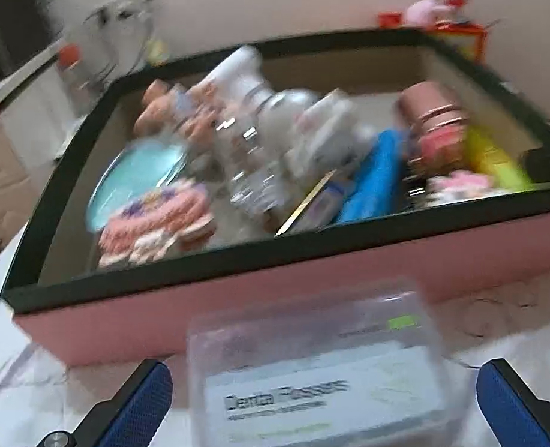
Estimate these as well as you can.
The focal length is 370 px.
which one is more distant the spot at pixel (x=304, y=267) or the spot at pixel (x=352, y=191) the spot at pixel (x=352, y=191)
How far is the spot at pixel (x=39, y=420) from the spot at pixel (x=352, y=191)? 199mm
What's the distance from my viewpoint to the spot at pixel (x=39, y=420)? 135mm
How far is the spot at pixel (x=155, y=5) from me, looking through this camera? 1049mm
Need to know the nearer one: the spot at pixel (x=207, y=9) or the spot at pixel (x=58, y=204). the spot at pixel (x=58, y=204)
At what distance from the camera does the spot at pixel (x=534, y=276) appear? 148mm
